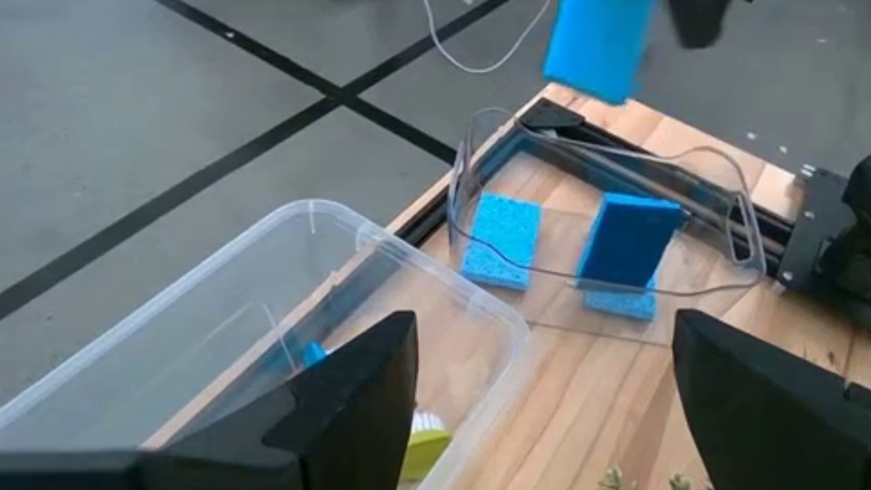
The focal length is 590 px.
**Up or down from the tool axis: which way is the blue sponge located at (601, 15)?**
Shift up.

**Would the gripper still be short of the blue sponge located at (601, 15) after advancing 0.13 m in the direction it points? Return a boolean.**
true

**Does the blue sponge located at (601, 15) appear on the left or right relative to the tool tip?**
I'd say right.

